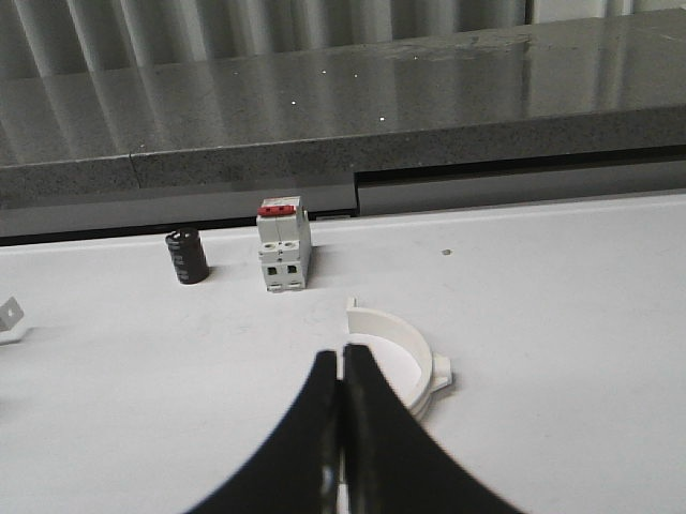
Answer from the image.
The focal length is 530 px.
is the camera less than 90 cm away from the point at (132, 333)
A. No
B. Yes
B.
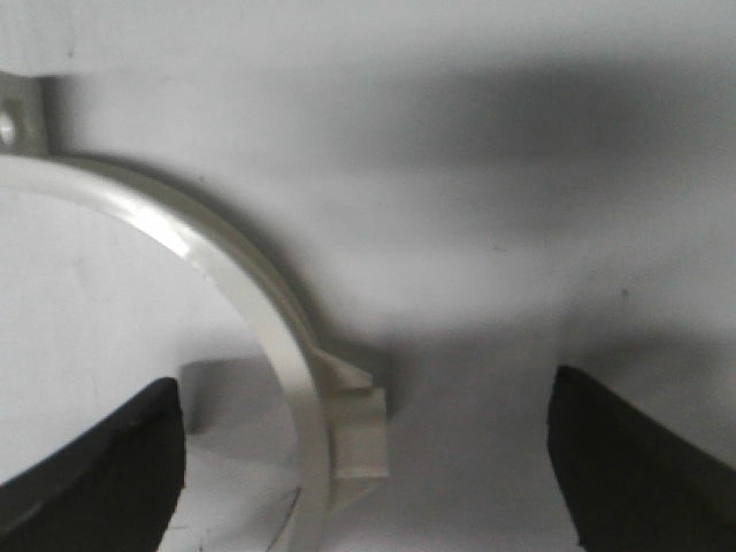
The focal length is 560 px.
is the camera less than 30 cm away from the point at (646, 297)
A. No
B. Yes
B.
